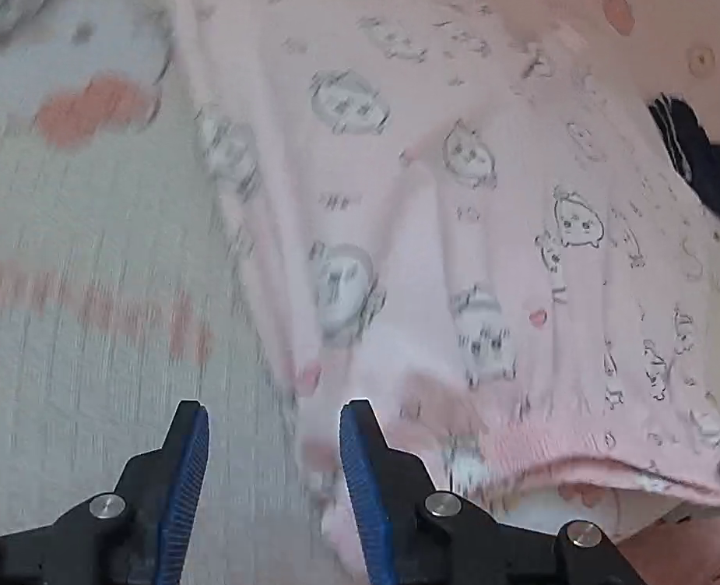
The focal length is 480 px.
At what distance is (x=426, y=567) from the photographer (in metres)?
0.07

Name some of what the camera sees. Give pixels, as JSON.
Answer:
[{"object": "pink pajama pants", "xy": [444, 211]}]

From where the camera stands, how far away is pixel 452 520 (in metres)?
0.07

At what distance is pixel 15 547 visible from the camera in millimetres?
56

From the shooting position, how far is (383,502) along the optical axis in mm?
81

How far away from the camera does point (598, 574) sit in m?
0.06

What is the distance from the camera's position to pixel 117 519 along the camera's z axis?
64mm

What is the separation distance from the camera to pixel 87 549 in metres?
0.06
